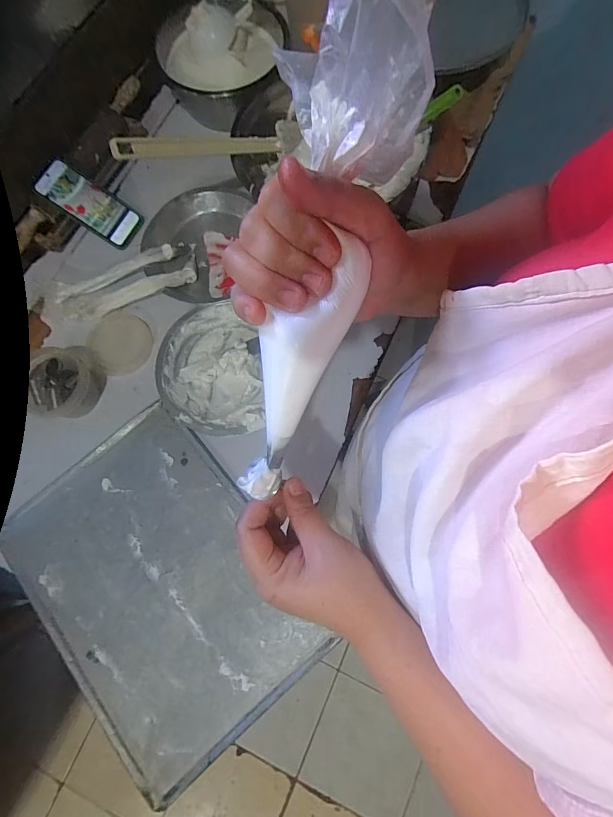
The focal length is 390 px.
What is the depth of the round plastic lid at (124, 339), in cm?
67.4
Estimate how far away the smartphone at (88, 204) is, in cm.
71.2
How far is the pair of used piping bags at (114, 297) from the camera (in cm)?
69.3
